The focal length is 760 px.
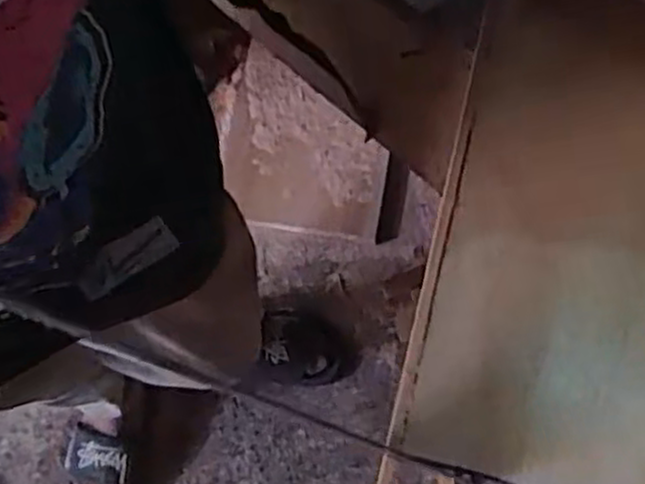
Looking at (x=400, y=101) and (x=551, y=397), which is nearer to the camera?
(x=551, y=397)

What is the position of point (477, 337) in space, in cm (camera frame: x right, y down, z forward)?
(5.9, 3.6, 27.9)

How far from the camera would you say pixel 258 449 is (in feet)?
3.410

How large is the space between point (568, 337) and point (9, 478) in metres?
0.959

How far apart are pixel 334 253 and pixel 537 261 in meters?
0.836

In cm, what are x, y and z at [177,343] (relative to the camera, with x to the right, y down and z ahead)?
(-10.4, 7.5, 55.4)

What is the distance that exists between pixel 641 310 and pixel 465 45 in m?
0.147

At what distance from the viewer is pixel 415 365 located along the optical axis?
27.8cm

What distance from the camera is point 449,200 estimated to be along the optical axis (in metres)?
0.301

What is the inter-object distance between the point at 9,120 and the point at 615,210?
0.224m

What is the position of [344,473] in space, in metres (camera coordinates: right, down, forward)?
(0.032, 0.318, 1.019)

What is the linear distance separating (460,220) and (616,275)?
0.064 m

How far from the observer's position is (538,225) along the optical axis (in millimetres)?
294

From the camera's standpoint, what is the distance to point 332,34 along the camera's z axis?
52.9cm

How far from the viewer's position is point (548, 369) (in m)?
0.275

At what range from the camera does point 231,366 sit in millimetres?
644

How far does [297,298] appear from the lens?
1.090 metres

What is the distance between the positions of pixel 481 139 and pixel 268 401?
0.809m

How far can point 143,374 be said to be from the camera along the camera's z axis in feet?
2.472
